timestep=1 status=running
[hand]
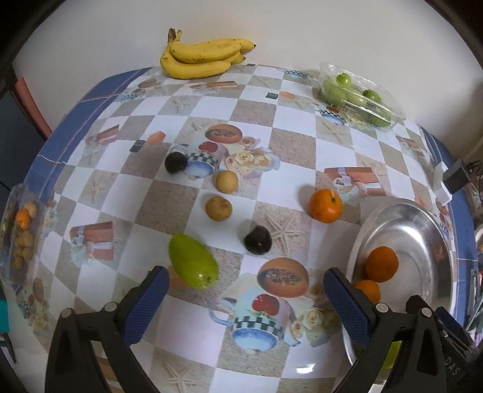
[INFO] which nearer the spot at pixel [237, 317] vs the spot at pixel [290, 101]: spot at pixel [237, 317]
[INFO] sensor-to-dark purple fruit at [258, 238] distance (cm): 17
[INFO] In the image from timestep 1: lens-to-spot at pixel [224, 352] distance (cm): 14
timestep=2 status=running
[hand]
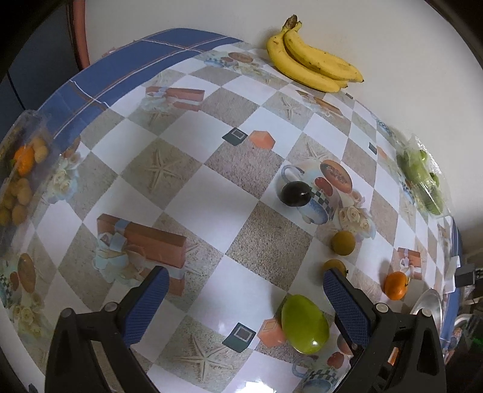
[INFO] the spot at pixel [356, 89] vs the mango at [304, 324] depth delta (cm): 19
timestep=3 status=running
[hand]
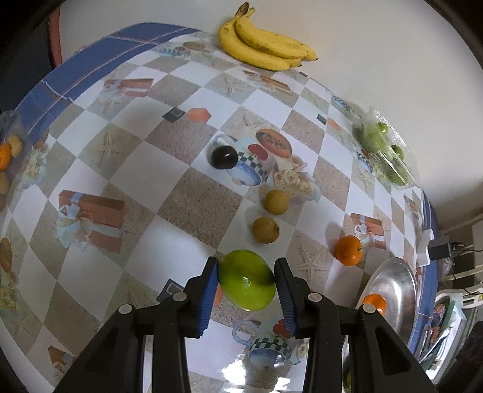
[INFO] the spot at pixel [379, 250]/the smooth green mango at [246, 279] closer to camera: smooth green mango at [246, 279]
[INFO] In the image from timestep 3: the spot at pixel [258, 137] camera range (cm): 22
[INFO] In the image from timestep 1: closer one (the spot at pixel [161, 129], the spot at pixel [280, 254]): spot at pixel [280, 254]
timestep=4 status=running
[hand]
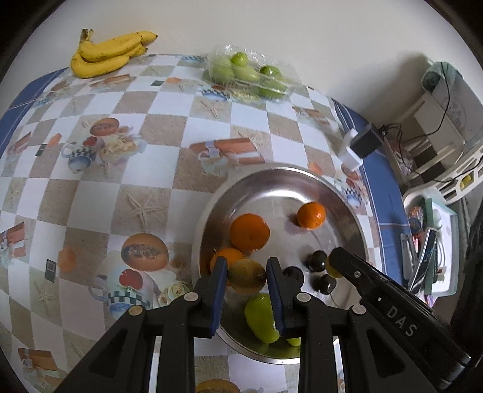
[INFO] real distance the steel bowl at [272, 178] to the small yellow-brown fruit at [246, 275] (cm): 14
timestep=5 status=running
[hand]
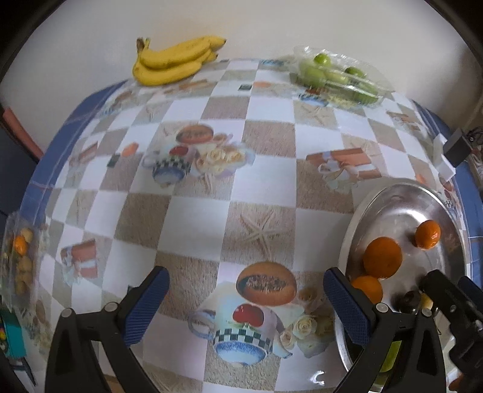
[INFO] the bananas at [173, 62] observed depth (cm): 26
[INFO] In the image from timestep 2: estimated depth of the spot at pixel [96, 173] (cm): 15
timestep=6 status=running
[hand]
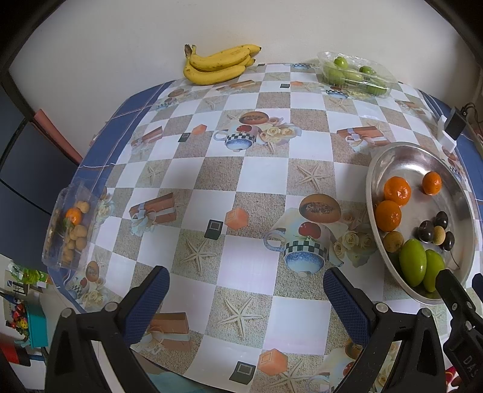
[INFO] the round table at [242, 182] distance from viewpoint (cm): 25
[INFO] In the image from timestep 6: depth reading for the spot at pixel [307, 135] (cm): 26
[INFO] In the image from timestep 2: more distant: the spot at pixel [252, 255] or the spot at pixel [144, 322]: spot at pixel [252, 255]
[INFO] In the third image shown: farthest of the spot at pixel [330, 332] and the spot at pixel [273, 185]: spot at pixel [273, 185]
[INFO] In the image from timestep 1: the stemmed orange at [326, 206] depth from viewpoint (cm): 17
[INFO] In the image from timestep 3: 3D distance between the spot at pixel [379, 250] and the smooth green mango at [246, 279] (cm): 25
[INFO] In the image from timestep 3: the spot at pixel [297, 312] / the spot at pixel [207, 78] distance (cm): 31
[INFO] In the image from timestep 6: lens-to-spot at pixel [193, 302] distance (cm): 20
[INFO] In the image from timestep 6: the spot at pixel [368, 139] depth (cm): 24
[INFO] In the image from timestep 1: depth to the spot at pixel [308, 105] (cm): 28
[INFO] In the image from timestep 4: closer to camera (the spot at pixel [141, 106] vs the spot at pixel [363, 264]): spot at pixel [363, 264]
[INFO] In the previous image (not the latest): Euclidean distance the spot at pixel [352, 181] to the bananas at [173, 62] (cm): 39
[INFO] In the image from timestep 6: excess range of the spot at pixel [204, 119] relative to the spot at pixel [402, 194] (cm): 16
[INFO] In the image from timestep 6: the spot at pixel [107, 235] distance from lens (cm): 27
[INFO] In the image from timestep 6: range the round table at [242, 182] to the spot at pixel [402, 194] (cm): 22
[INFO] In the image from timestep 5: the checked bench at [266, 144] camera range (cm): 21
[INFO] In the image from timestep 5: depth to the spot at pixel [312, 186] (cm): 19
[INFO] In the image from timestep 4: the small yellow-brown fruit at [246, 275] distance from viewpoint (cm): 11
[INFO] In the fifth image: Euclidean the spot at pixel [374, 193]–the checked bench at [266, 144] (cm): 13
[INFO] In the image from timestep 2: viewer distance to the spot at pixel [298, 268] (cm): 16
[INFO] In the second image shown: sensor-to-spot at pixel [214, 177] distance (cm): 18
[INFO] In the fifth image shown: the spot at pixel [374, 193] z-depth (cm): 15
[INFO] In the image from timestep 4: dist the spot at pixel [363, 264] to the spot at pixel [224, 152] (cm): 21
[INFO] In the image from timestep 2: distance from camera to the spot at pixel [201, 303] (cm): 14
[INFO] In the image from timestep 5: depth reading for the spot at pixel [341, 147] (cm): 21
